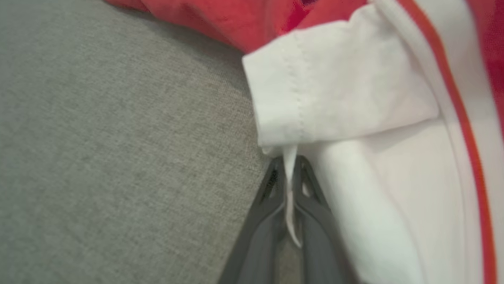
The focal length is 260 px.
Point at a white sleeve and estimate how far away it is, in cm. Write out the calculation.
Position in the image: (337, 83)
Endpoints: (324, 24), (351, 138)
Size in pixels = sqrt((351 - 324)**2 + (138 - 24)**2) = 117 px
Real size ~ 3.6 cm
Depth = focal length * real size / size in pixels = 260 * 3.6 / 117 = 8.0 cm
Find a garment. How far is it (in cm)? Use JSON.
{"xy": [463, 164], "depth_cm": 9.2}
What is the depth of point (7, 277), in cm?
9.2
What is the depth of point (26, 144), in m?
0.12
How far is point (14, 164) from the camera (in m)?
0.11
